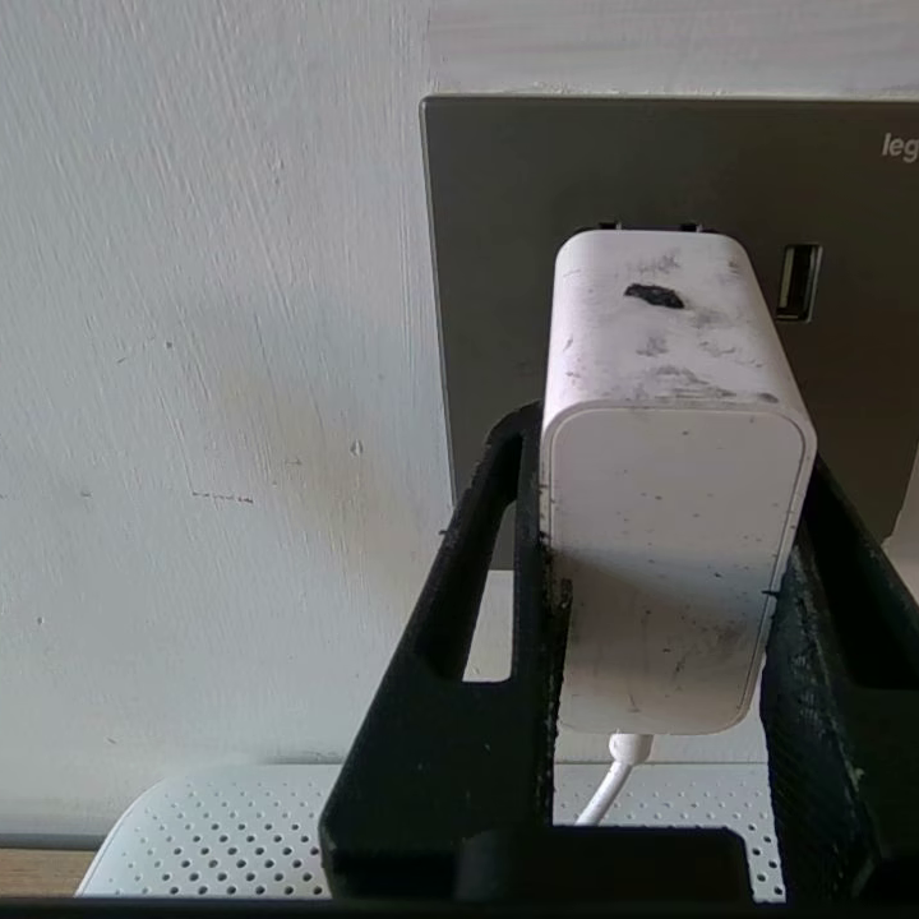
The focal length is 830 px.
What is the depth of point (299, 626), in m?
0.208
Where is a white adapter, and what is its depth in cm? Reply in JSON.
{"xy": [678, 444], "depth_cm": 9.2}
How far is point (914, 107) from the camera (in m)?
0.133
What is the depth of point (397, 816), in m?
0.067
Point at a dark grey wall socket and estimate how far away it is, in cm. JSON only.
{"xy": [836, 183], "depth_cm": 13.9}
